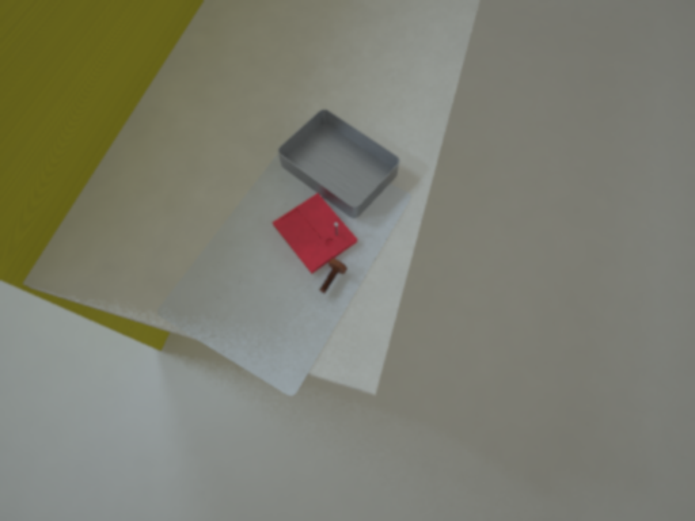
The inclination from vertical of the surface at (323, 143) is 90 degrees.
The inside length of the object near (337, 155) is 22.3 cm.
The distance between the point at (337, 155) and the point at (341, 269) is 29.5 cm.
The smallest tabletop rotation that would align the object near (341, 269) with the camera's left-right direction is 60 degrees.
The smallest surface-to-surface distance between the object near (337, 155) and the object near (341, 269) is 11.3 cm.
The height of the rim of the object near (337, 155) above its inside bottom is 4.7 cm.
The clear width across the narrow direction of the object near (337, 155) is 15.7 cm.
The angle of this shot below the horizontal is 67 degrees.
